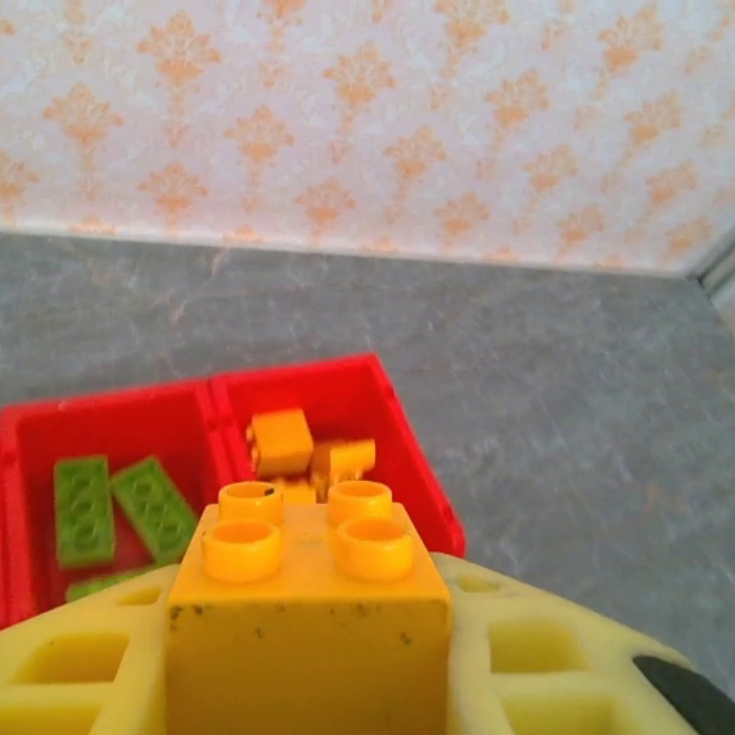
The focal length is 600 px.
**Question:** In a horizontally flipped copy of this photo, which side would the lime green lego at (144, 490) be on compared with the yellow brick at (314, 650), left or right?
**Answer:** right

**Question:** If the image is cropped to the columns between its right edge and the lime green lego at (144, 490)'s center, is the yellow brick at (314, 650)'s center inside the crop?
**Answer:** yes

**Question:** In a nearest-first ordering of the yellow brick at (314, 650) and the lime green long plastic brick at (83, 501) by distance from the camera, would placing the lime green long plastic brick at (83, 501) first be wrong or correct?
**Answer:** wrong

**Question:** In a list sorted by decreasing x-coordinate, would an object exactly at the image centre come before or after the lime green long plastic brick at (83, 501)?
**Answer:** before

